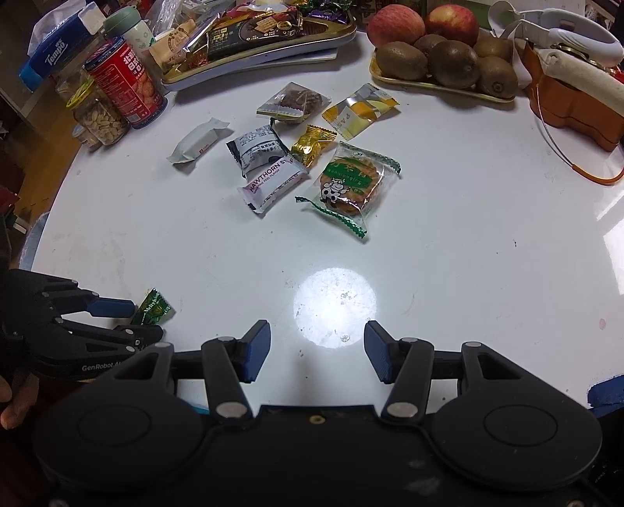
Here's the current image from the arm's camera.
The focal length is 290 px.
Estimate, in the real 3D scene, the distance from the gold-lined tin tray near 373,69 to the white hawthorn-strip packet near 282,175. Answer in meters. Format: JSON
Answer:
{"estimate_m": 0.196}
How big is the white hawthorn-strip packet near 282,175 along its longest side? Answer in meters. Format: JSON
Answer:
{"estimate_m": 0.063}
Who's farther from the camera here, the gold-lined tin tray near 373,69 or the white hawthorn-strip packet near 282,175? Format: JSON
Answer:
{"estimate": "gold-lined tin tray"}
